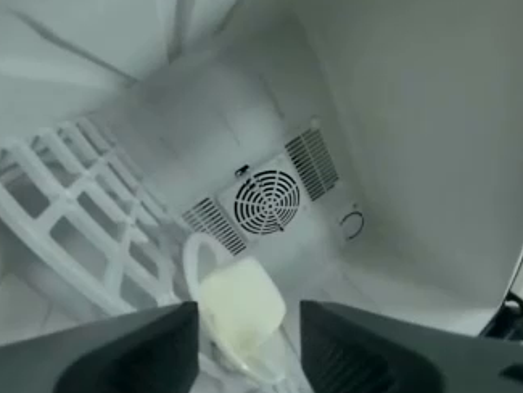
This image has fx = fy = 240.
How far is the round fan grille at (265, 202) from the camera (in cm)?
28.2
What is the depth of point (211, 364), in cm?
11.6
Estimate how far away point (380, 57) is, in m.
0.18
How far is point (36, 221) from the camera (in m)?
0.07
